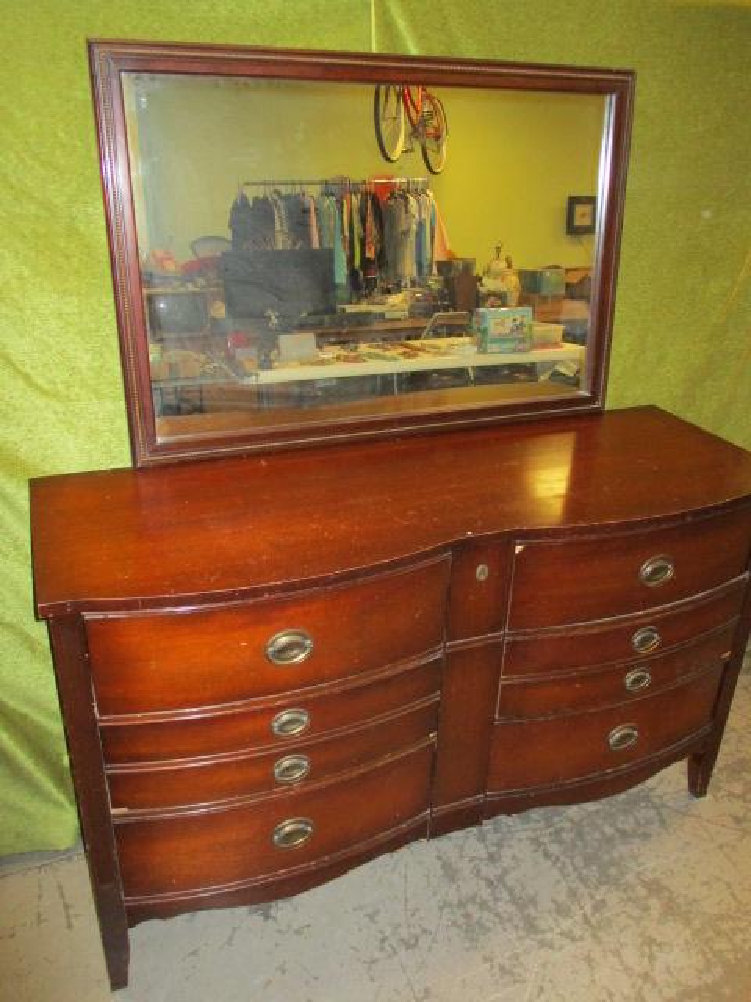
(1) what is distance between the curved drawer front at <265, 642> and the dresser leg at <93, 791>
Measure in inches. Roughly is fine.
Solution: 17 in
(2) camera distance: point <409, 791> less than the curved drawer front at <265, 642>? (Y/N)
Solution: N
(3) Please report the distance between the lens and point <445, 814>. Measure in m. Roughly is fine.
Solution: 2.25 m
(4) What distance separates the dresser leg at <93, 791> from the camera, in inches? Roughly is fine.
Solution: 73 in
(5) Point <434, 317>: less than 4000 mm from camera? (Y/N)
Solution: Y
